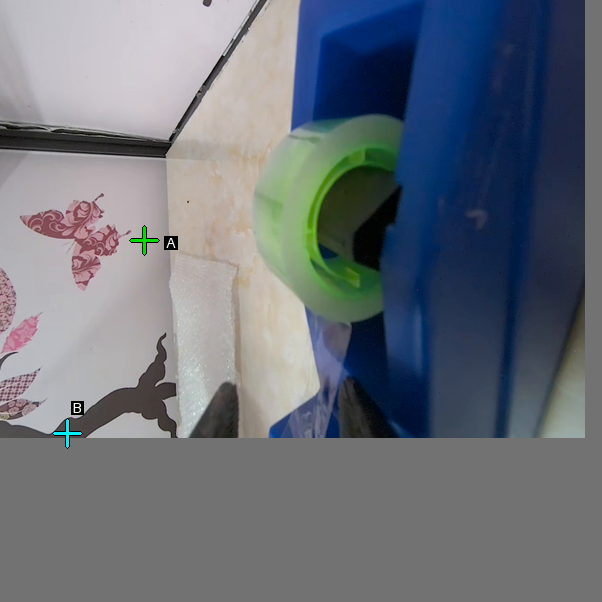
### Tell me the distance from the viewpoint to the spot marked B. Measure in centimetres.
I'd say 61.2 centimetres.

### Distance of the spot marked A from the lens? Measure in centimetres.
Its depth is about 70.3 centimetres.

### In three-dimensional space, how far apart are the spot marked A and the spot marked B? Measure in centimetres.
Straight line: 38.6 centimetres.

